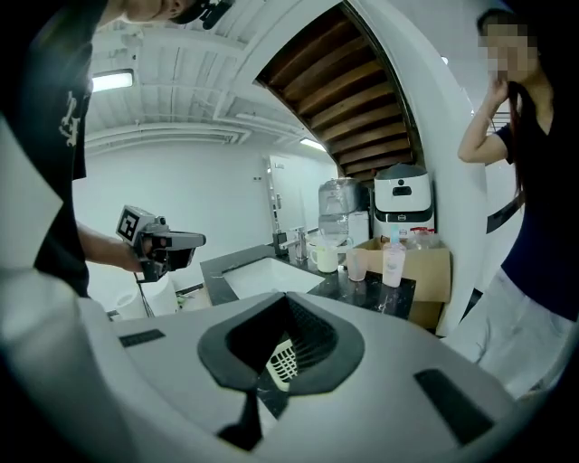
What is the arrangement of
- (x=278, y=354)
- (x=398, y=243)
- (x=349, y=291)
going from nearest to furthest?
(x=278, y=354) → (x=398, y=243) → (x=349, y=291)

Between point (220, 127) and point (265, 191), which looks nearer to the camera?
point (220, 127)

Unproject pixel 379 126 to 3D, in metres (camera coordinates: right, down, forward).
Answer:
(1.242, -1.402, 1.428)

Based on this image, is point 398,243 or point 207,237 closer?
point 398,243

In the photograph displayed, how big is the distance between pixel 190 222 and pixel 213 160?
1190 mm

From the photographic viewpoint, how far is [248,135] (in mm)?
2191

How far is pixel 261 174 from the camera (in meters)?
2.848

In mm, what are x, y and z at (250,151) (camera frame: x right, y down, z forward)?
(-838, -1622, 2640)

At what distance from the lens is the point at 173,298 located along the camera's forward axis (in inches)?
55.01

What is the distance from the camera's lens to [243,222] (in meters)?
2.608

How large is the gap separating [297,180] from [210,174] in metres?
2.070

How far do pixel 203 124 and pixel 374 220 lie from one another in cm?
263.9

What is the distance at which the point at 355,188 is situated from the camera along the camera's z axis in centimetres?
152.1

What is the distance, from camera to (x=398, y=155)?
167.0 centimetres

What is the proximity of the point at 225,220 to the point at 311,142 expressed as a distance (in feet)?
8.522

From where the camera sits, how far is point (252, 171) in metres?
2.707

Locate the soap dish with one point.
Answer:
(283, 363)

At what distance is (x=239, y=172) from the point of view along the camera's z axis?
2.517 metres
